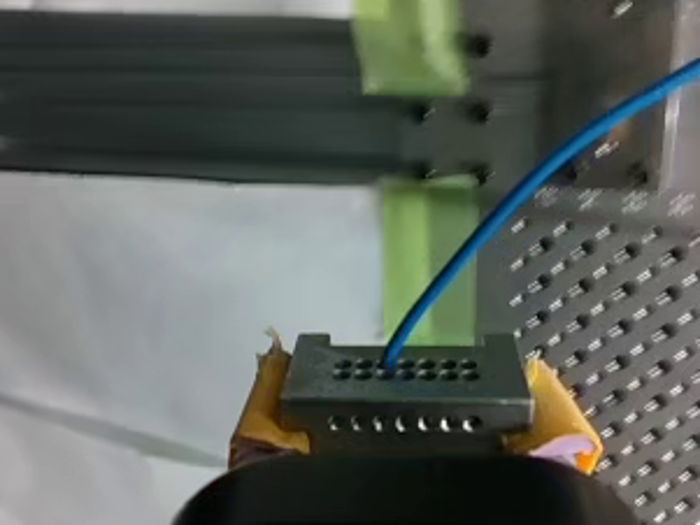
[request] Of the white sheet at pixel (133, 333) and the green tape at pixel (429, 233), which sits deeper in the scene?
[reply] The white sheet
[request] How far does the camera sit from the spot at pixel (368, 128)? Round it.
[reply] About 14 inches
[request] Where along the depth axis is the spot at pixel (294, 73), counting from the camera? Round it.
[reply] About 14 inches
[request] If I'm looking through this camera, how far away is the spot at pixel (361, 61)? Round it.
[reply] About 13 inches
